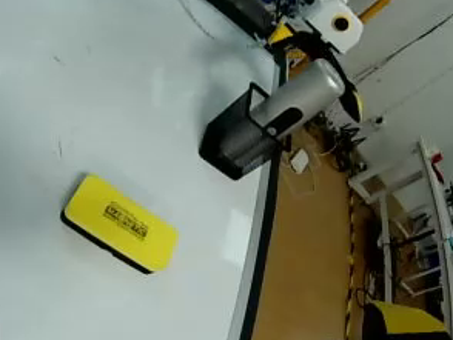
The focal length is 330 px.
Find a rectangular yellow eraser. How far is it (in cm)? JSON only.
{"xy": [119, 225], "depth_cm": 29.1}
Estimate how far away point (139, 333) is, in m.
0.278
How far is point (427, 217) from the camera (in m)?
3.018
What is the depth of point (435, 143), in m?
2.471
